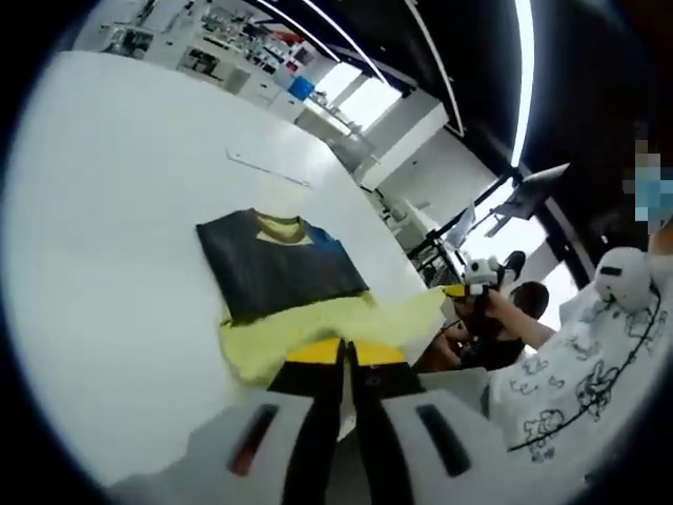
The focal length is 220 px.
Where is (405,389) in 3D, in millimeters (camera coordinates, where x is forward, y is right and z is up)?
(64, 21, -51)

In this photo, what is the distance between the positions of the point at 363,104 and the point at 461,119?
2.735m

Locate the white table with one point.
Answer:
[105,263]

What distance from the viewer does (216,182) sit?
36.2cm

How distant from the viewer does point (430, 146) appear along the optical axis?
479.1 cm

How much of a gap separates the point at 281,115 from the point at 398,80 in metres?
4.232

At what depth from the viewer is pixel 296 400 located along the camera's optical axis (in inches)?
2.39

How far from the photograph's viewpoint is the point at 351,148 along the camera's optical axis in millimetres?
2946

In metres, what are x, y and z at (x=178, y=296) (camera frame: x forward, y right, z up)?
(0.197, -0.192, -0.057)

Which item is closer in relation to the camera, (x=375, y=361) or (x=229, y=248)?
(x=375, y=361)

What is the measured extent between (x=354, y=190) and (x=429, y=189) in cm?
436.7

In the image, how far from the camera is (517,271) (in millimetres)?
1928

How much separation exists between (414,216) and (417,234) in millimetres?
305

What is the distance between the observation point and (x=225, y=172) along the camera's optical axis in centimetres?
40.3

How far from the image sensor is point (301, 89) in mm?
2159

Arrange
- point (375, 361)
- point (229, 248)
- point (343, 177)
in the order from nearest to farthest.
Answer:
point (375, 361), point (229, 248), point (343, 177)

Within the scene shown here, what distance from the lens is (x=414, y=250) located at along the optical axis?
3.716ft

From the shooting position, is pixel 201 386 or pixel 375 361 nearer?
pixel 375 361
